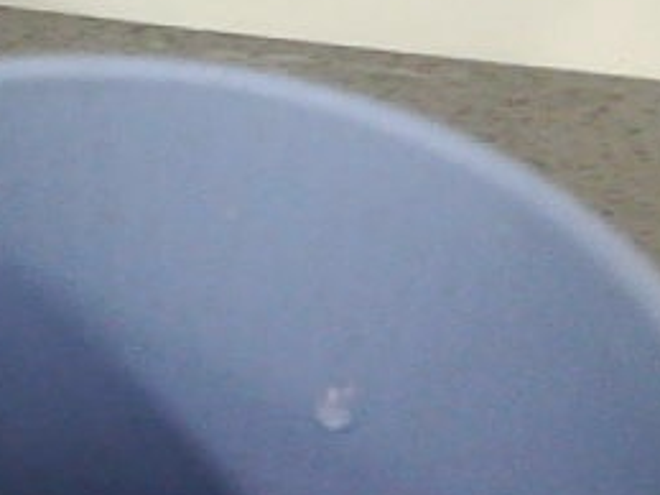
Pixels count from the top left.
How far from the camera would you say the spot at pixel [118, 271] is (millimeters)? 107
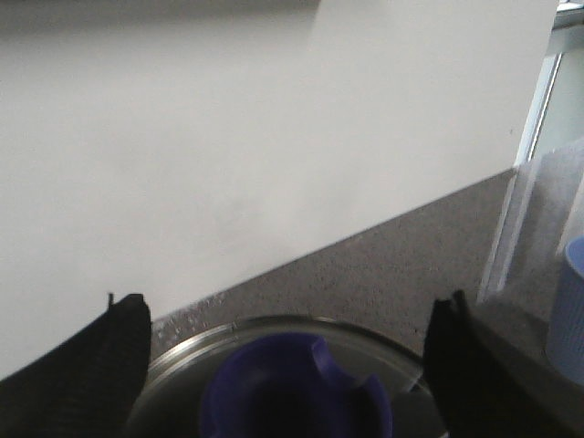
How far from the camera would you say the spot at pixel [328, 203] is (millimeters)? 510
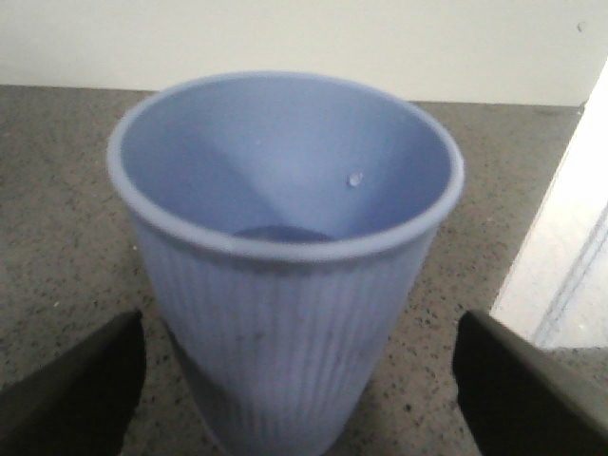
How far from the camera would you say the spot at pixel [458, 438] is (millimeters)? 169
